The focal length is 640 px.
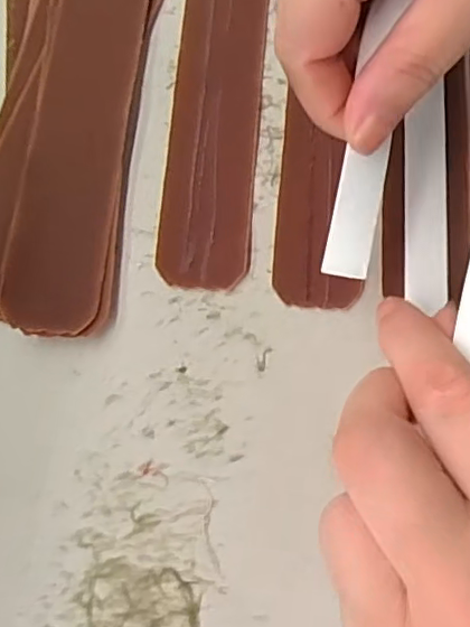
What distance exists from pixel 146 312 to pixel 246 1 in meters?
0.13

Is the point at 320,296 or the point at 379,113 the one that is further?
the point at 320,296

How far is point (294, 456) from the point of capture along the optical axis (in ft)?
0.71

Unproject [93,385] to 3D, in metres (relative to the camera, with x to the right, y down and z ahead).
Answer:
(-0.048, 0.024, 0.223)

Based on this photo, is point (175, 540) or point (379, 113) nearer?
point (379, 113)

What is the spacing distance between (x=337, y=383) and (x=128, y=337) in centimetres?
7.3

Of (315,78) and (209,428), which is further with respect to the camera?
(209,428)

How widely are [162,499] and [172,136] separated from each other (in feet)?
0.42

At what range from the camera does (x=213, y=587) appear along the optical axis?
0.21m

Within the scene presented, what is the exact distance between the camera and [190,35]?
24.0 centimetres

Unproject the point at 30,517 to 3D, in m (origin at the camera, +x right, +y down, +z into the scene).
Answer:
(-0.066, 0.066, 0.221)

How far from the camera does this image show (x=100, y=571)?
0.21 meters

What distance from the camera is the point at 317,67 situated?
17.8 centimetres

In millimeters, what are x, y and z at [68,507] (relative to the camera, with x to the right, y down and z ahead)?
(-54, 63, 218)

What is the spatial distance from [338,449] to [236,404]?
0.06 meters

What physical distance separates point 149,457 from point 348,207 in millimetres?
105

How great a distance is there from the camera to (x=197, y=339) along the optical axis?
8.79 inches

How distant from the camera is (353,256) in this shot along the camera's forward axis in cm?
20.3

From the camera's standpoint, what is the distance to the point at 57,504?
0.22m

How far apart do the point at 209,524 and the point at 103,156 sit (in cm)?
13.1

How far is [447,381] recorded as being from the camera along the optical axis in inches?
6.36
